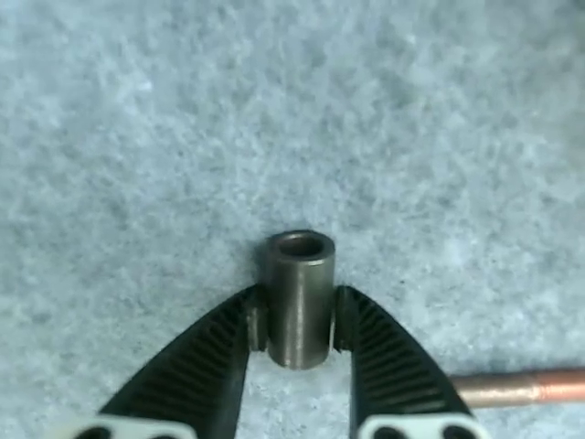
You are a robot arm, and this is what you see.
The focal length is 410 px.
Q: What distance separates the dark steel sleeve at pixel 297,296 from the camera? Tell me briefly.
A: 0.101 m from the camera.
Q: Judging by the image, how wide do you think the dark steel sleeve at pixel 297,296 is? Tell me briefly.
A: I'd estimate 0.018 m.
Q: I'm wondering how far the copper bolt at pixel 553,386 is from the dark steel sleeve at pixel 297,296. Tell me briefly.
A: That's roughly 0.086 m.
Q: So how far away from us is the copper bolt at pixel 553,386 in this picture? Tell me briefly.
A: 0.125 m, roughly.
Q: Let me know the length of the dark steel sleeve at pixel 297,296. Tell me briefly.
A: Probably 0.037 m.
